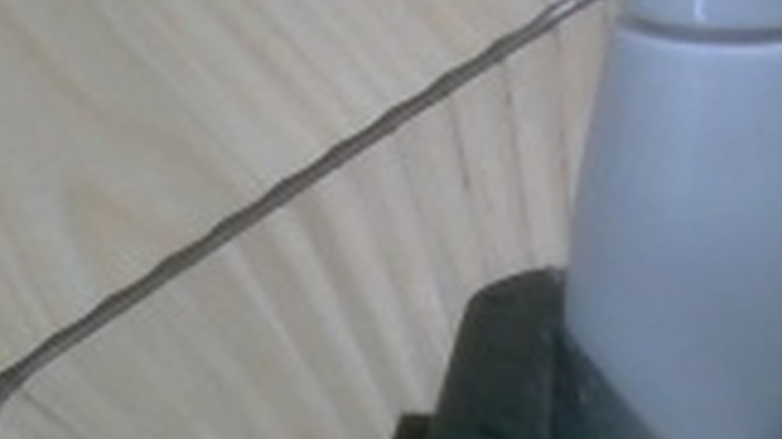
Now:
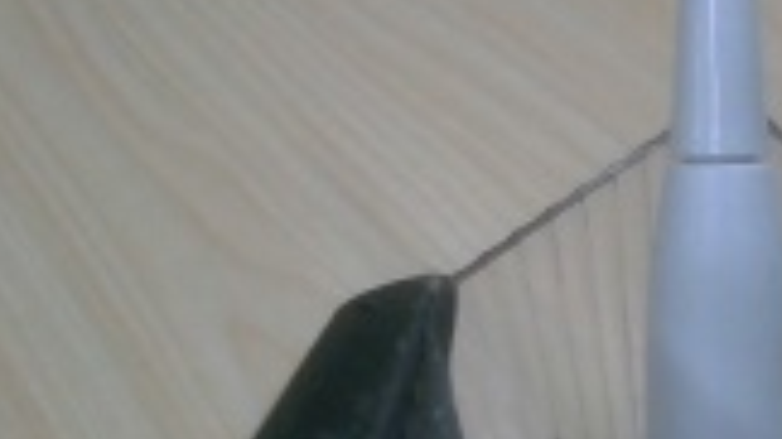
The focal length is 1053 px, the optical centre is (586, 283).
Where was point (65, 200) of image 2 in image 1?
out of view
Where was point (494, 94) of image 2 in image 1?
out of view
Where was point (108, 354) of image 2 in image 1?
out of view
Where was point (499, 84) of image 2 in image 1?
out of view
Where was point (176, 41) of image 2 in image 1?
out of view
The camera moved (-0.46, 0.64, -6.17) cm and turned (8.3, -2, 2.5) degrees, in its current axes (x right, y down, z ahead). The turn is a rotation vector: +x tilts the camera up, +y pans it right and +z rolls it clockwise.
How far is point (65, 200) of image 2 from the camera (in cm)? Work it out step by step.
Match in image 1: out of view, so can't triangulate
Depth ≈ 32.3 cm
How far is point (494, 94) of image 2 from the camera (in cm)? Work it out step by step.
Match in image 1: out of view, so can't triangulate
Depth ≈ 34.2 cm
